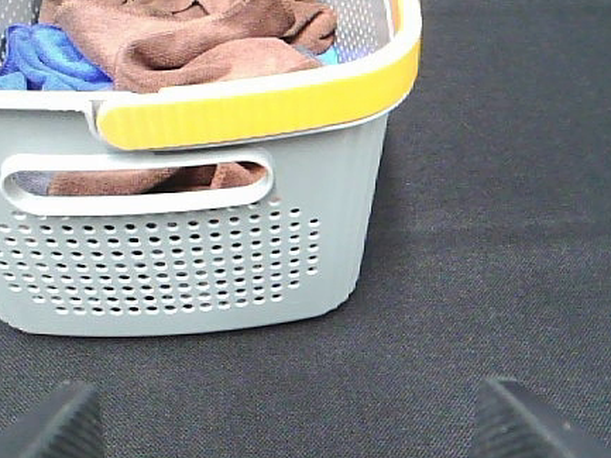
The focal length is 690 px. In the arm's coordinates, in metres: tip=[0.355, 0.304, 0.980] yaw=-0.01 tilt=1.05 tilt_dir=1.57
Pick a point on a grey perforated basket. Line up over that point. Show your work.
Grey perforated basket: pixel (162, 245)
Spot straight below the gripper: below the picture
Error right in the picture ≈ -0.061 m
Error up in the picture ≈ 0.170 m
Picture right, in the arm's axes = (cos(yaw), sin(yaw)) = (cos(-0.01), sin(-0.01)) = (1.000, -0.010)
Picture up, in the arm's axes = (-sin(yaw), cos(yaw)) = (0.010, 1.000)
Move = error right · picture right + error up · picture up = -0.061 · (1.000, -0.010) + 0.170 · (0.010, 1.000) = (-0.059, 0.171) m
Target = tip + move = (0.355, 0.304) + (-0.059, 0.171) = (0.296, 0.475) m
Distance to move = √((-0.059)² + 0.171²) = 0.181 m
Already lined up (within 0.02 m)? 0.181 ≥ 0.02, so no
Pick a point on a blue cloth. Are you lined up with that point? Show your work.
Blue cloth: pixel (43, 57)
Spot straight below the gripper: below the picture
Error right in the picture ≈ -0.166 m
Error up in the picture ≈ 0.357 m
Picture right, in the arm's axes = (cos(yaw), sin(yaw)) = (cos(-0.01), sin(-0.01)) = (1.000, -0.010)
Picture up, in the arm's axes = (-sin(yaw), cos(yaw)) = (0.010, 1.000)
Move = error right · picture right + error up · picture up = -0.166 · (1.000, -0.010) + 0.357 · (0.010, 1.000) = (-0.162, 0.359) m
Target = tip + move = (0.355, 0.304) + (-0.162, 0.359) = (0.193, 0.663) m
Distance to move = √((-0.162)² + 0.359²) = 0.394 m
Lined up (within 0.02 m)? 0.394 ≥ 0.02, so no
